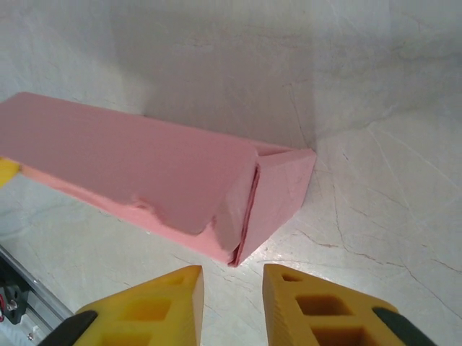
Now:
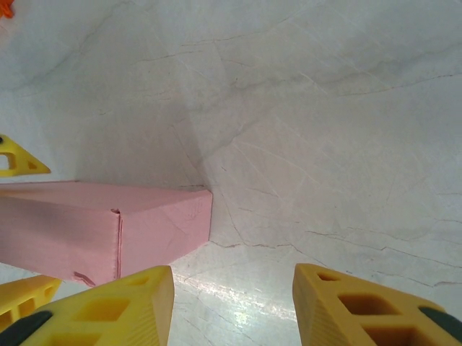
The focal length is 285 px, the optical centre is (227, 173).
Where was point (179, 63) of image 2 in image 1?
[323, 0]
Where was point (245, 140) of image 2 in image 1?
[387, 130]
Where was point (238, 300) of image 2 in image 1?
hidden
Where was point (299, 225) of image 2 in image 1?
[426, 250]
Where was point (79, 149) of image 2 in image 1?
[159, 82]
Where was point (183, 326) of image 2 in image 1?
[244, 304]
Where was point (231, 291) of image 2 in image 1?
hidden
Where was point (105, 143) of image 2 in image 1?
[194, 83]
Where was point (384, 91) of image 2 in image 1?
out of view
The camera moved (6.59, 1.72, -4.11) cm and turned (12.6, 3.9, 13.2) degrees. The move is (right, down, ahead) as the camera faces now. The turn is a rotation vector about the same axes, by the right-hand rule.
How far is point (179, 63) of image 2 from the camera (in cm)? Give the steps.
Same point in image 1: (323, 0)
Lens distortion: small
With the camera's turn undone = (323, 0) rotated by (-12.6, -3.9, -13.2) degrees = (263, 66)
Parallax in x = 263 - 179 = 84 px
Pixels from centre = 263 - 227 = 36 px
Depth = (focal length · move right - pixels from centre · move ahead) / parallax = (285 · 6.59 - 36 · (-4.11)) / 84 = (1878.15 - (-147.96)) / 84 = 2026.11 / 84 = 24.1 cm
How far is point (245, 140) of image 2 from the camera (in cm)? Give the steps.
Same point in image 1: (387, 130)
Lens distortion: small
With the camera's turn undone = (387, 130) rotated by (-12.6, -3.9, -13.2) degrees = (353, 162)
Parallax in x = 353 - 245 = 108 px
Pixels from centre = 353 - 227 = 126 px
Depth = (focal length · move right - pixels from centre · move ahead) / parallax = (285 · 6.59 - 126 · (-4.11)) / 108 = (1878.15 - (-517.86)) / 108 = 2396.01 / 108 = 22.2 cm
